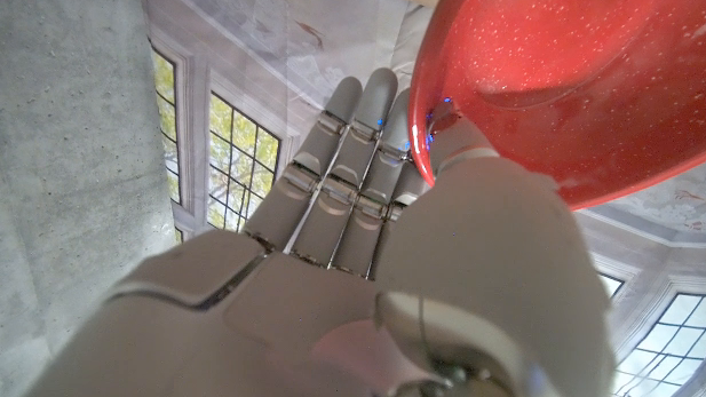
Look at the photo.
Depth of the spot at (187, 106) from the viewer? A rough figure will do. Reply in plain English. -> Roughly 56 cm.
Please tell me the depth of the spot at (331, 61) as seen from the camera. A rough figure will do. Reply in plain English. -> 46 cm or so.
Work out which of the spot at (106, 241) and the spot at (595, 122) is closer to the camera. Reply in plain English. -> the spot at (595, 122)
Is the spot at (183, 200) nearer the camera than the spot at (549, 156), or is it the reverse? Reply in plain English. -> Looks like the spot at (549, 156).
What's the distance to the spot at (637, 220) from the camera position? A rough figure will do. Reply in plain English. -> Close to 45 cm.
